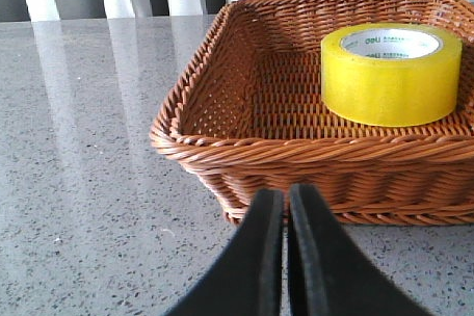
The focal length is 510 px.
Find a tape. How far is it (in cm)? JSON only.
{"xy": [390, 74], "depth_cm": 36.1}
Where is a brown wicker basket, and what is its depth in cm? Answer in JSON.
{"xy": [244, 121], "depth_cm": 40.0}
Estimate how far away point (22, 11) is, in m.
0.81
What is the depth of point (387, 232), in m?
0.29
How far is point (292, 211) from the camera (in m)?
0.10
